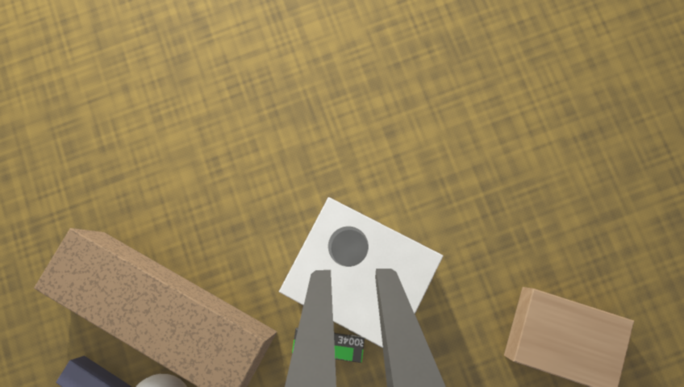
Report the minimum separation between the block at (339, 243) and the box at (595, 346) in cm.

8

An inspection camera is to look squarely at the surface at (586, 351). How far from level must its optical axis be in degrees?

90

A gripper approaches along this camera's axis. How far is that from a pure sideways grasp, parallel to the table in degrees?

82

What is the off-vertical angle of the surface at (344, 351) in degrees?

90

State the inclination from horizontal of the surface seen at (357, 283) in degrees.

0

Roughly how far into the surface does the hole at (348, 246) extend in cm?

4

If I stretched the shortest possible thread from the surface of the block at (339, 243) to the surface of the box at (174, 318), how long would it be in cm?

4

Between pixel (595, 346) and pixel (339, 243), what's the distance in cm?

20

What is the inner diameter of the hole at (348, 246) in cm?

3

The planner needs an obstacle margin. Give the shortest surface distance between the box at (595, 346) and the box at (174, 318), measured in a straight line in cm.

18

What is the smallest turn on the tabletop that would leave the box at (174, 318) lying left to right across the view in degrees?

29

